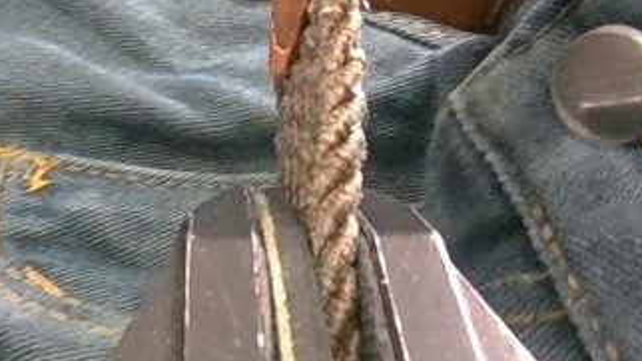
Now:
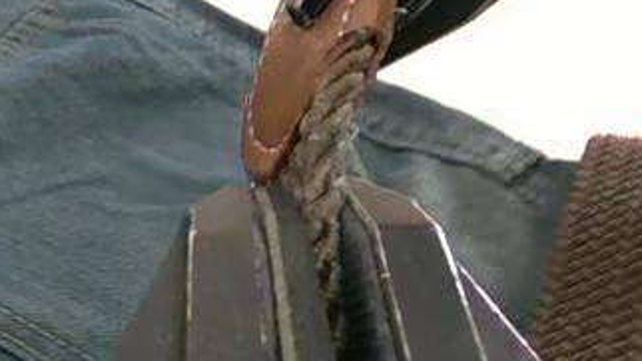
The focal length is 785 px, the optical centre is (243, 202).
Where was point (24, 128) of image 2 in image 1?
out of view
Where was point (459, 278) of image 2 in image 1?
on the gripper
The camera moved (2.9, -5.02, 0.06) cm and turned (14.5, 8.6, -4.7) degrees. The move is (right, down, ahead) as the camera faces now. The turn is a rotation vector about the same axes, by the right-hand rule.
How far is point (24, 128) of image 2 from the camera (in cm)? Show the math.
Same point in image 1: out of view, so can't triangulate
Depth by eye ≈ 26.0 cm
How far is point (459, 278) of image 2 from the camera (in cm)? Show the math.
Same point in image 1: it moves with the camera, so can't triangulate
Depth by eye ≈ 6.9 cm
